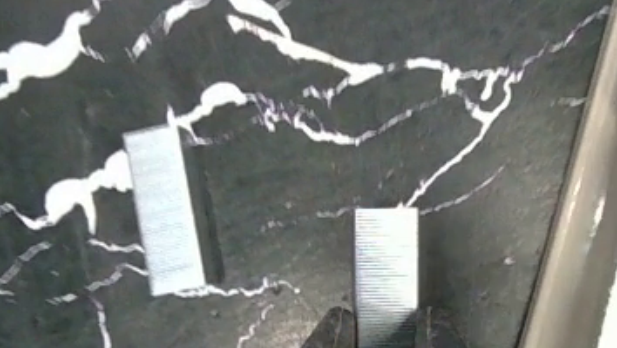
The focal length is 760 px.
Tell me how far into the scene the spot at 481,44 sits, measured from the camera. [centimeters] 16.4
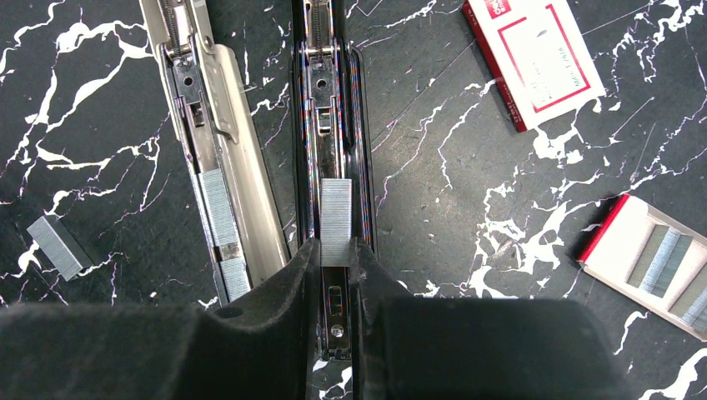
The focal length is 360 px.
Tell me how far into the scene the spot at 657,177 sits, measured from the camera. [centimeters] 17.4
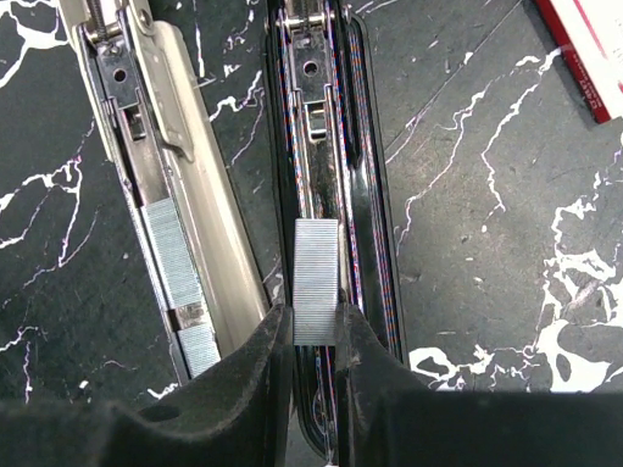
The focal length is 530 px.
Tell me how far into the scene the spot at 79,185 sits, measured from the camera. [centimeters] 20.3
